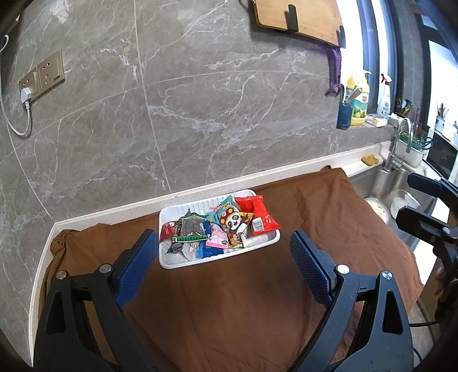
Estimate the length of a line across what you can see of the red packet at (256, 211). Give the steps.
Real size ≈ 9.2 cm
Edges: (249, 196), (267, 232)
Apparent size = √((267 − 249)² + (232 − 196)²) = 40 px
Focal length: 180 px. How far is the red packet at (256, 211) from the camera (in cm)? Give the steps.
Distance from the camera = focal length × real size / apparent size = 180 × 9.2 / 40 = 41.4 cm
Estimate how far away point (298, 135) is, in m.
0.494
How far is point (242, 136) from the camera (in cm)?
44.5
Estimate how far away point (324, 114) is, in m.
0.477
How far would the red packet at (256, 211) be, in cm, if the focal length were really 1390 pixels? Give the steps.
Distance from the camera = focal length × real size / apparent size = 1390 × 9.2 / 40 = 319.7 cm
